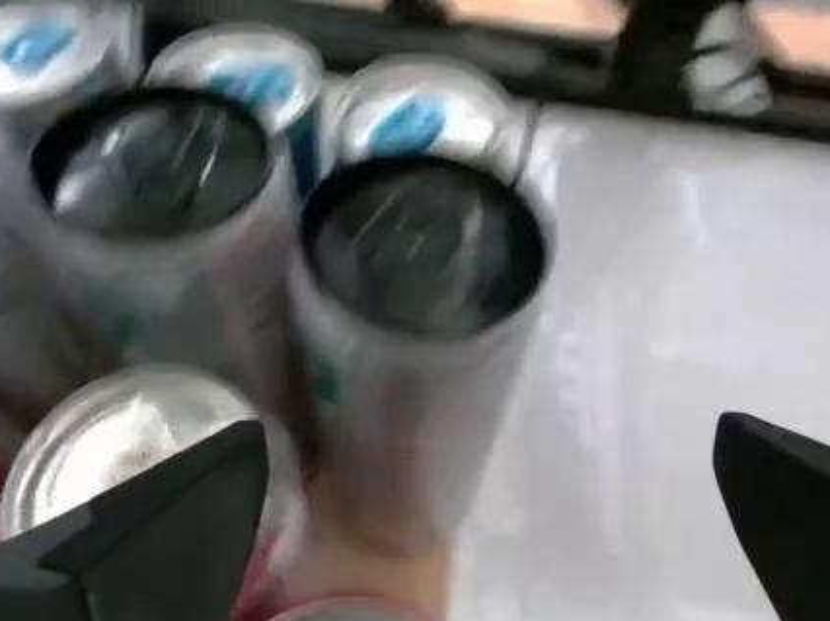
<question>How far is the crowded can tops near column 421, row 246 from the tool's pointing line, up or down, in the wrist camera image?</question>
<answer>Up by 1.1 in</answer>
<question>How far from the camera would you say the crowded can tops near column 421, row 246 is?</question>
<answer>About 5.3 in</answer>
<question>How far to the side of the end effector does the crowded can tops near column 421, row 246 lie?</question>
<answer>Left by 0.5 in</answer>
